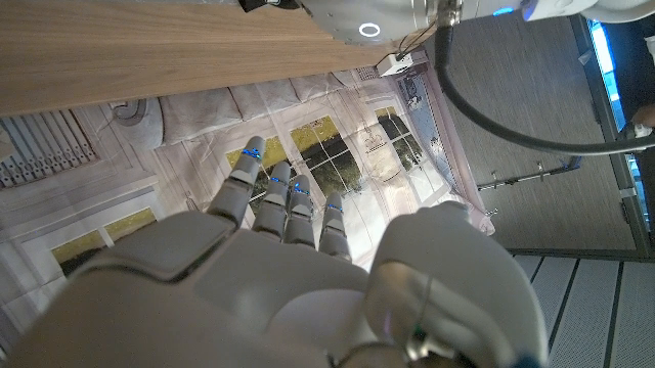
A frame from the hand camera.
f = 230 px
Q: What's the depth of pixel (292,23) in this frame? Report lengths in mm. Number only.
A: 483
Q: For pixel (119,66) and pixel (541,85), whose distance to the camera is larger?
A: pixel (541,85)
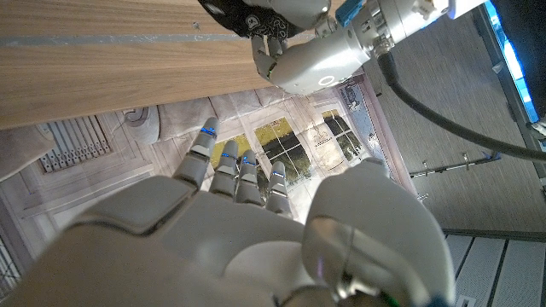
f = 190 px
Q: What's the depth of pixel (337,22) in this frame? Report lengths in mm. Number only.
A: 195
Q: For pixel (202,44) and pixel (429,134), whose distance to the camera is larger?
A: pixel (429,134)
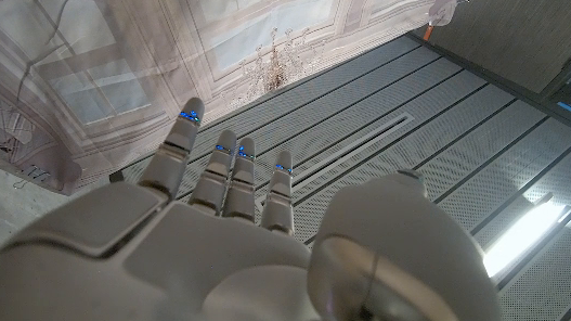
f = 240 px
Q: What's the depth of pixel (455,26) in this frame? Report lengths in mm. Number only.
A: 1922
Q: For pixel (552,101) and pixel (352,38), whose distance to the camera is larger?
A: pixel (552,101)
